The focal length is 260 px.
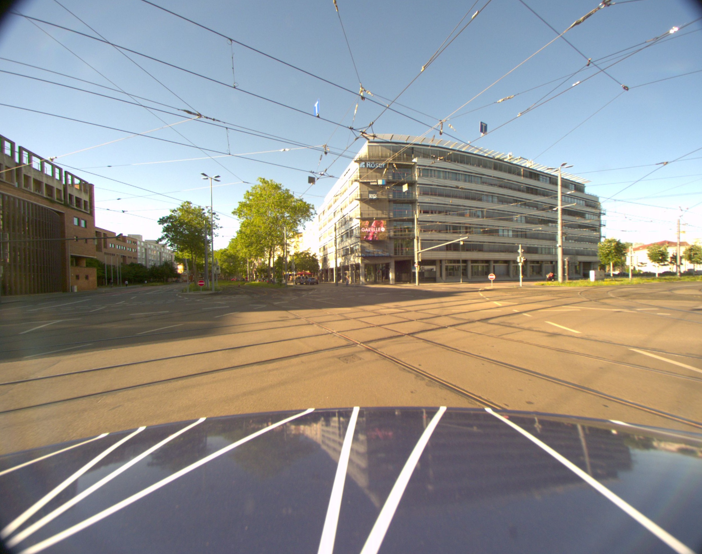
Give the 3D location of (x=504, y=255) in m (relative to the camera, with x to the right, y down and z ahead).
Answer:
(31.03, -4.25, 50.74)

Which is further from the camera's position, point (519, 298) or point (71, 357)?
point (519, 298)

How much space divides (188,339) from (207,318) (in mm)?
4105

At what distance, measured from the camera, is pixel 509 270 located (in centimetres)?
5313

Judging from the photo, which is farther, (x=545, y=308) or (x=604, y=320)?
(x=545, y=308)

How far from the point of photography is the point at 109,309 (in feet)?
52.9

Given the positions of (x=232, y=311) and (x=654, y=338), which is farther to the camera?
(x=232, y=311)

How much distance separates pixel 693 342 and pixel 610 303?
10812 mm

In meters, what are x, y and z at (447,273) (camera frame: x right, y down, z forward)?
(18.19, -0.70, 47.35)

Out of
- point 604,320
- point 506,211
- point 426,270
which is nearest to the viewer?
point 604,320

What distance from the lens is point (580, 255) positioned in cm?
6399

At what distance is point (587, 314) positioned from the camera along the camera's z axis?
1085 cm

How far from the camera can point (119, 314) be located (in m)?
13.1

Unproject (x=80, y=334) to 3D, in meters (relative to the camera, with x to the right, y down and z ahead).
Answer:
(-8.69, 1.87, 8.46)

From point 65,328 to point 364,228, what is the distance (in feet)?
124

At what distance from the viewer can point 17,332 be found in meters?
9.12

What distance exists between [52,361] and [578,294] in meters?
30.2

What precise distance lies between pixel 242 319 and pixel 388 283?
1583 inches

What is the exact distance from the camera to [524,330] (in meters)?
7.92

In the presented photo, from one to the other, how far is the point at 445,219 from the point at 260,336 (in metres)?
44.6

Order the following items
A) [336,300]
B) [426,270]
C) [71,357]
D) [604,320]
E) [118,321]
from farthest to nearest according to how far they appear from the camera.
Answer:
[426,270] > [336,300] > [118,321] > [604,320] > [71,357]

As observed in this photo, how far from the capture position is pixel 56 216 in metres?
37.6

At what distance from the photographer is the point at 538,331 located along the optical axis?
25.4 ft
